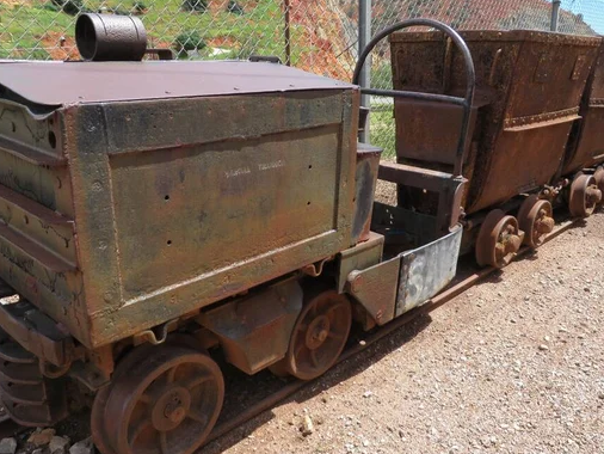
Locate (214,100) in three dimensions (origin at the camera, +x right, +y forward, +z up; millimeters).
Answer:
(-363, 2316, 521)

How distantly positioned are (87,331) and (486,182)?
12.0ft

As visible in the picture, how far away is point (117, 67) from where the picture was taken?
8.43ft

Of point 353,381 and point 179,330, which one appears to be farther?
point 353,381

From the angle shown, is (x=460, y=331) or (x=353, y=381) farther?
(x=460, y=331)

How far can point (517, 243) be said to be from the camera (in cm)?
504

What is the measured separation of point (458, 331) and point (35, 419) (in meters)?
2.94

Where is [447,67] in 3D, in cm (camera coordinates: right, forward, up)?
(121, 468, 133)

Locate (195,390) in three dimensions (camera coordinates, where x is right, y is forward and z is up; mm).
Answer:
(-549, 2840, -837)

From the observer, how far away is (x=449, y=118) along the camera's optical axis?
464cm

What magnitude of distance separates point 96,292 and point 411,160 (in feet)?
11.8

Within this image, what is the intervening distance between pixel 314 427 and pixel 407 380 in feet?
2.56

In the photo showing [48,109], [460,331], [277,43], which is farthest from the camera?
[277,43]

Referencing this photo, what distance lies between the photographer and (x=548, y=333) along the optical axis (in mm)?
4249

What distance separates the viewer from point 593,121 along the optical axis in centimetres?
614

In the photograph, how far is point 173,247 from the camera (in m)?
2.35

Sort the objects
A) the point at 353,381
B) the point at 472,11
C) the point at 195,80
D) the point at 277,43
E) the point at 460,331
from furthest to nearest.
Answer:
1. the point at 472,11
2. the point at 277,43
3. the point at 460,331
4. the point at 353,381
5. the point at 195,80

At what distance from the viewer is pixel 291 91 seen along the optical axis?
2620 mm

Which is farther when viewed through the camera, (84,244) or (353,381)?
(353,381)

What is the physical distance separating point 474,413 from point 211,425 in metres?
1.56

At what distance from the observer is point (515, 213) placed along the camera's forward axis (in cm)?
562

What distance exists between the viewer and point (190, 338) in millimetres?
2805

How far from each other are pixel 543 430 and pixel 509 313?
149 cm
